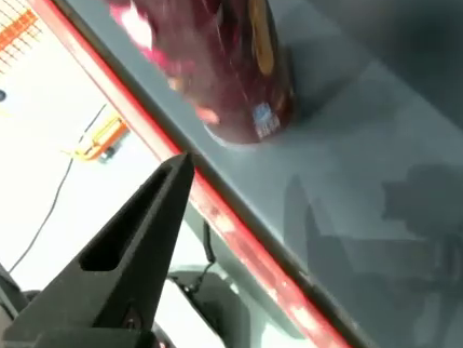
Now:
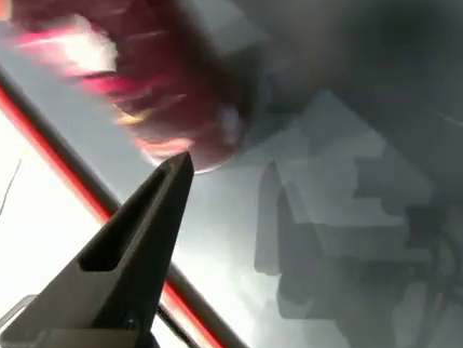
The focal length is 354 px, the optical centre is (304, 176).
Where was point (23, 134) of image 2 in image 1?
[92, 68]
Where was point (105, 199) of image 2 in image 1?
[158, 118]
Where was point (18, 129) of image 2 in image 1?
[89, 63]
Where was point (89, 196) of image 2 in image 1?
[144, 115]
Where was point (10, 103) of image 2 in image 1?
[83, 43]
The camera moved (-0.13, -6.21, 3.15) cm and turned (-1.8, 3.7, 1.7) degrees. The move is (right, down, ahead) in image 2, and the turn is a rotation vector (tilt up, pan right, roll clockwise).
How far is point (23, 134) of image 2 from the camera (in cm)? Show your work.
Same point in image 1: (92, 68)
Lens distortion: small
With the camera's turn undone = (92, 68) rotated by (1.8, -3.7, -1.7) degrees = (54, 58)
Disparity in y = 58 - 134 = -76 px
Pixels from centre = 58 - 176 = -118 px
Depth = (focal length * move down - pixels from centre * move ahead) / disparity = (354 * (-6.21) - (-118) * 3.15) / (-76) = (-2198.34 - (-371.7)) / (-76) = -1826.64 / (-76) = 24.0 cm
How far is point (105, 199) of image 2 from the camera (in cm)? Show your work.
Same point in image 1: (158, 118)
Lens distortion: small
With the camera's turn undone = (158, 118) rotated by (1.8, -3.7, -1.7) degrees = (128, 109)
Disparity in y = 109 - 199 = -90 px
Pixels from centre = 109 - 176 = -67 px
Depth = (focal length * move down - pixels from centre * move ahead) / disparity = (354 * (-6.21) - (-67) * 3.15) / (-90) = (-2198.34 - (-211.05)) / (-90) = -1987.29 / (-90) = 22.1 cm
